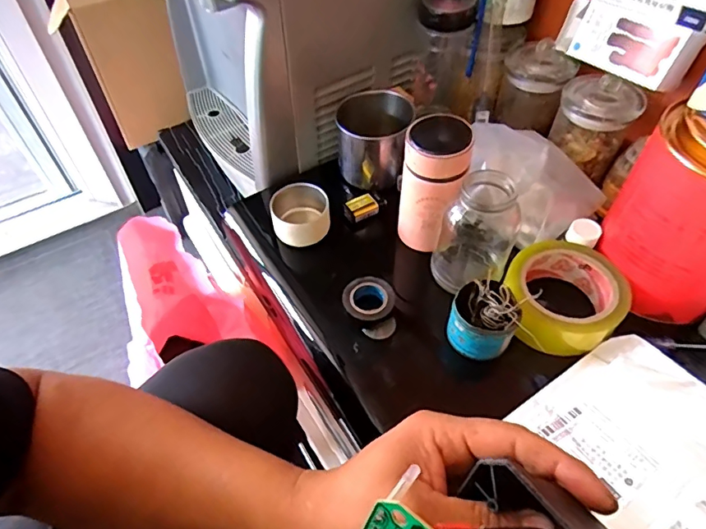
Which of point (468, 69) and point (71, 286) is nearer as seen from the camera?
point (468, 69)

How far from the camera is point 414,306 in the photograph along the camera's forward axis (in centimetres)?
62.3

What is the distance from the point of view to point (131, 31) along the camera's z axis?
80.8 cm

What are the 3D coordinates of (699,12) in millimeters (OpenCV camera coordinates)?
(295, -216, 446)

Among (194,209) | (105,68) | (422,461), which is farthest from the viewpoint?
(194,209)

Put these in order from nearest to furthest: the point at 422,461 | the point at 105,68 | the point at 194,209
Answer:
the point at 422,461 < the point at 105,68 < the point at 194,209

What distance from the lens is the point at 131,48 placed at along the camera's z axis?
838 millimetres

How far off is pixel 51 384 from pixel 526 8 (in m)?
0.60

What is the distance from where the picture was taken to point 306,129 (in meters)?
0.60

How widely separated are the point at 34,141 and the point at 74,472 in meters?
0.97

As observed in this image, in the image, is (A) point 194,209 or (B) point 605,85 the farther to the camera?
(A) point 194,209

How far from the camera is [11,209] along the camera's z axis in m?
1.09

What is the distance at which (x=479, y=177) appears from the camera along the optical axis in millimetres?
457

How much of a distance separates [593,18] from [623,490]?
431 mm

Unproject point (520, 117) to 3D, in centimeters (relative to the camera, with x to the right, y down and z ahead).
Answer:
(20.2, -17.8, 61.2)

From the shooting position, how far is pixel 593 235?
1.662ft

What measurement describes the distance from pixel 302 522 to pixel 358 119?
0.46 meters

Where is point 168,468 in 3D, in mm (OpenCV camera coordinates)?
(-110, 121, 280)

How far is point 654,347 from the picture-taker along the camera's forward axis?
1.491ft

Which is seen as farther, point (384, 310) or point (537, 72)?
point (537, 72)

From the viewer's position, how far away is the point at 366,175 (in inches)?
23.74

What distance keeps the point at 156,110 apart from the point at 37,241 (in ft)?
1.51

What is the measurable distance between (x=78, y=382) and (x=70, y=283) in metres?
0.83
